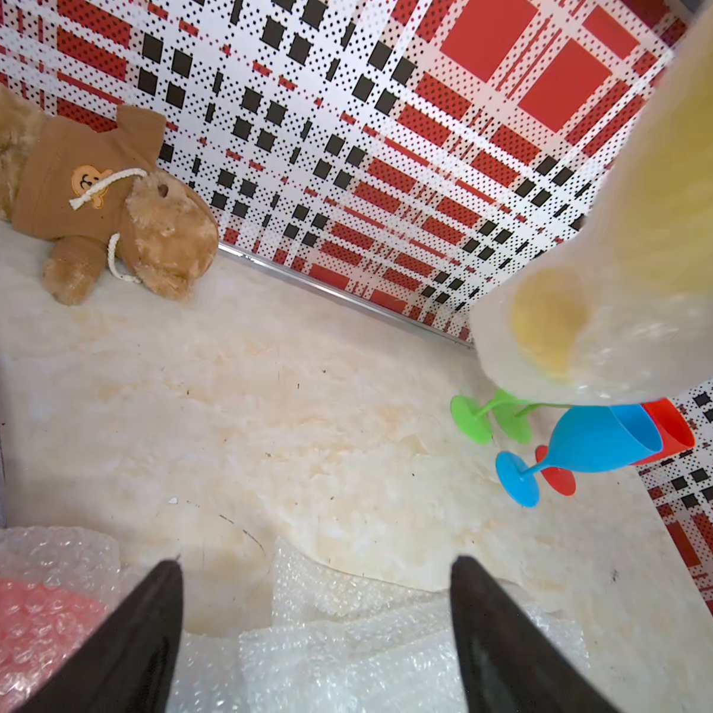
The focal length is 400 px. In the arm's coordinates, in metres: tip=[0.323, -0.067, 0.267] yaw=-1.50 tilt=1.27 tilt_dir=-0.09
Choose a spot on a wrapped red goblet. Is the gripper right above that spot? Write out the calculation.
Wrapped red goblet: pixel (4, 617)
Where the gripper would land: (138, 694)
Error right in the picture ≈ -0.080 m
Error up in the picture ≈ 0.017 m
Picture right, in the arm's axes = (cos(yaw), sin(yaw)) = (cos(-1.50), sin(-1.50)) = (0.071, -0.997)
Picture up, in the arm's axes = (-sin(yaw), cos(yaw)) = (0.997, 0.071)
Move = error right * picture right + error up * picture up = -0.080 * (0.071, -0.997) + 0.017 * (0.997, 0.071) = (0.011, 0.081) m
New position = tip + move = (0.323, -0.067) + (0.011, 0.081) = (0.334, 0.014) m
Length of the move = sqrt(0.011^2 + 0.081^2) = 0.082 m
Lined up (within 0.02 m)? 0.082 >= 0.02, so no
